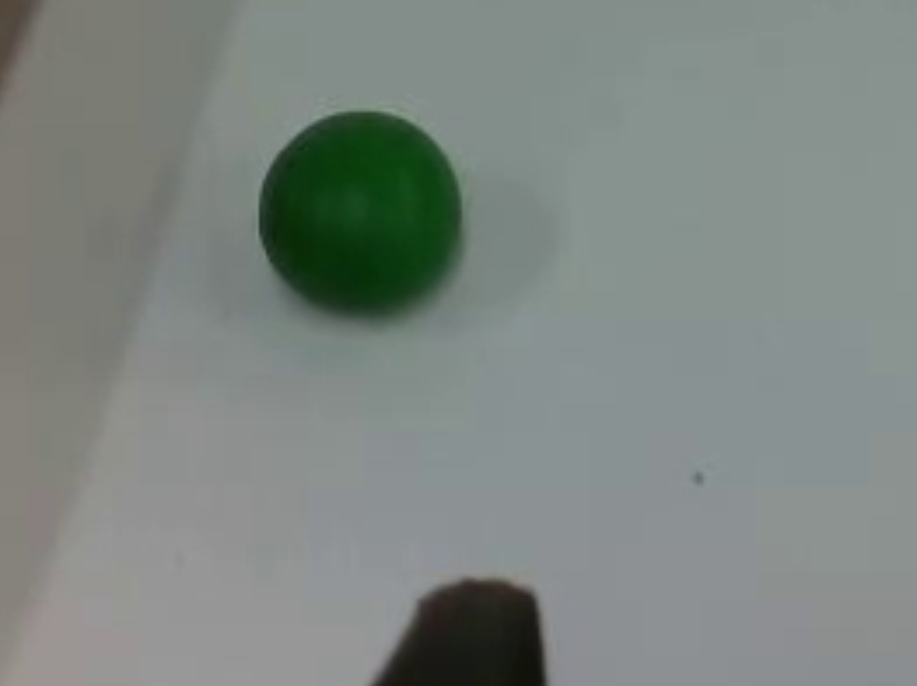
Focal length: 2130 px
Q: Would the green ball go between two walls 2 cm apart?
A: No.
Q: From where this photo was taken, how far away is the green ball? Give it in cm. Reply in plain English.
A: It's about 45.5 cm away.
